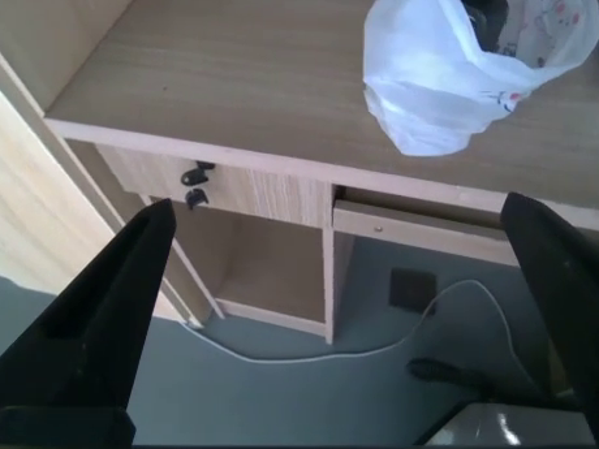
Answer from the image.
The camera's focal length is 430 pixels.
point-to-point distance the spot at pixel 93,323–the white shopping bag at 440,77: 325 millimeters
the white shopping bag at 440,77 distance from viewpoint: 335 millimeters
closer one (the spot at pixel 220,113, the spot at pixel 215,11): The spot at pixel 220,113
